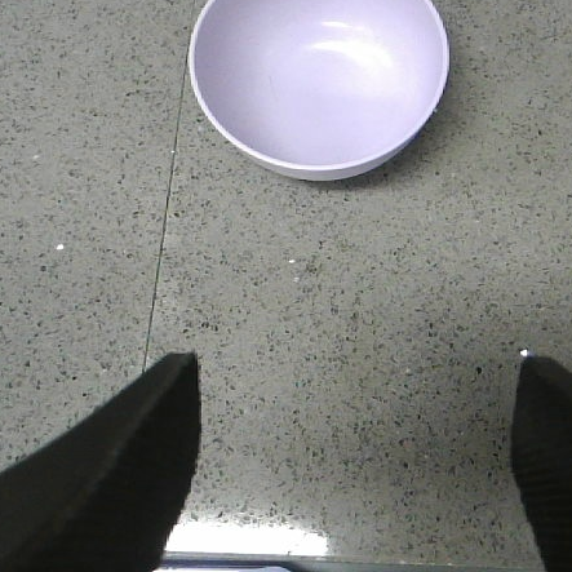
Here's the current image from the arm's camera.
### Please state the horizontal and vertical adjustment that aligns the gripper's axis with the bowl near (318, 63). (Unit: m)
It's 0.02 meters to the left and 0.03 meters up.

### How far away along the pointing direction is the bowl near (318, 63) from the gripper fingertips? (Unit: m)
0.29 meters.

